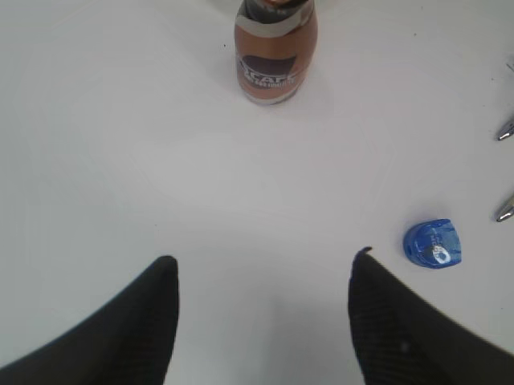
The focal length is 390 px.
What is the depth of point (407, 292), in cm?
9.4
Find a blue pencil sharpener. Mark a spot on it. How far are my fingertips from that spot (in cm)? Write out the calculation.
Where the fingertips would meet: pixel (265, 283), depth ≈ 12.0 cm
Blue pencil sharpener: pixel (434, 245), depth ≈ 30.7 cm
Forward = object depth - fingertip depth = 30.7 - 12.0 = 18.7 cm
Right of the fingertips ≈ 13.4 cm
Down from the fingertips ≈ 1.9 cm
Total distance = √(forward² + right² + down²) = √(18.7² + 13.4² + 1.9²) = 23.1 cm
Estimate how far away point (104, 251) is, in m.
0.322
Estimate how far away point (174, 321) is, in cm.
11.3
